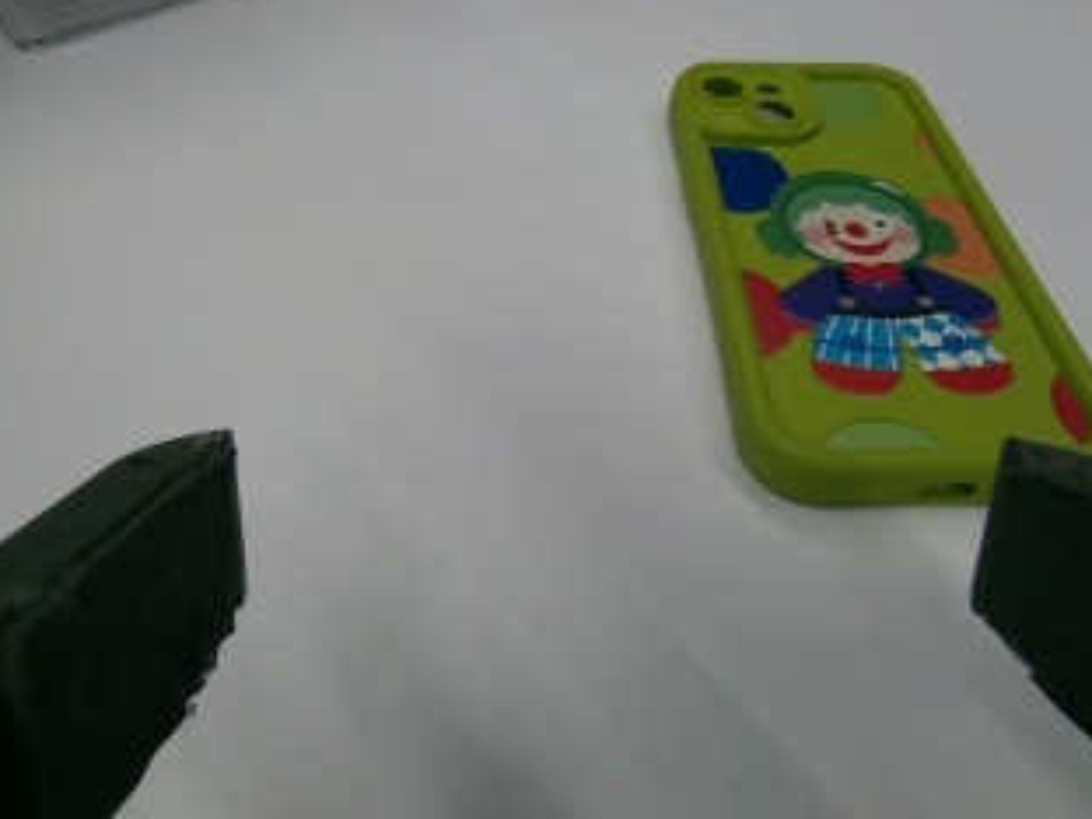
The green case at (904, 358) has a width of 7.7 centimetres.
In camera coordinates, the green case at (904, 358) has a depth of 16.2 centimetres.
